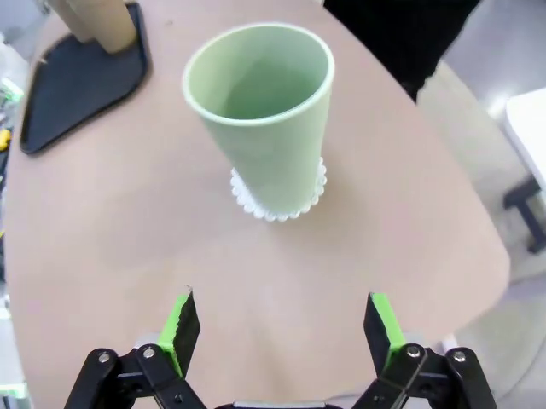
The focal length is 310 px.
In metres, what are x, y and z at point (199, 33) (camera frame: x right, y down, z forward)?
(-0.123, -0.282, 0.421)

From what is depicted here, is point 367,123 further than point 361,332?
Yes

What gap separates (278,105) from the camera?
0.787 feet

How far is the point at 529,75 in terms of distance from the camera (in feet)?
4.410

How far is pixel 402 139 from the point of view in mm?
316

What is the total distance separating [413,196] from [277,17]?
1.113ft

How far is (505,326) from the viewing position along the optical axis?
1.006 metres

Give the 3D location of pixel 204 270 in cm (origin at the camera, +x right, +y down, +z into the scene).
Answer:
(-7.1, 5.6, 29.1)

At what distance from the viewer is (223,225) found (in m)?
0.304

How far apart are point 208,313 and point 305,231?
0.399 feet

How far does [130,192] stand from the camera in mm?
330

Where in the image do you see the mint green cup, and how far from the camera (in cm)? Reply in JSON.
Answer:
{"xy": [266, 119], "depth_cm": 14.8}

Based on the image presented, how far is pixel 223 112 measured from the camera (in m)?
0.219

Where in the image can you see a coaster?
[248, 201]

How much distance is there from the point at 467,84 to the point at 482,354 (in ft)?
4.480

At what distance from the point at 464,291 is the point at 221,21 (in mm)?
500

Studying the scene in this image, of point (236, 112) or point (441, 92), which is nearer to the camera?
point (236, 112)

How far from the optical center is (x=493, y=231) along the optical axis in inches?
10.68
